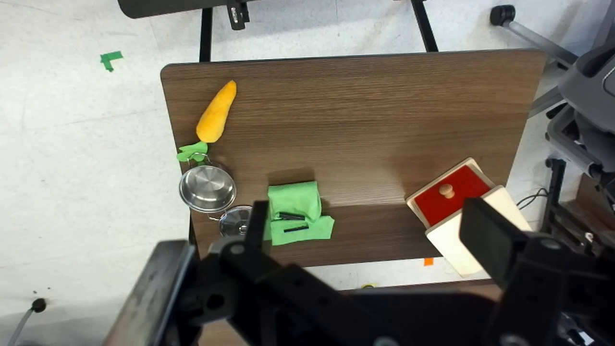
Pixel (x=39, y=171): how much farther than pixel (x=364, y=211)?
0.688 m
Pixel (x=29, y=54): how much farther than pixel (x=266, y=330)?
1.075 m
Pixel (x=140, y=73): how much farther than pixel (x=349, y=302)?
1.154 m
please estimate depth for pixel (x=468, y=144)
0.653 m
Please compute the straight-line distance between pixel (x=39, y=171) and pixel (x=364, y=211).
1.366 m
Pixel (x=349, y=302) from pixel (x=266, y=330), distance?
0.029 m
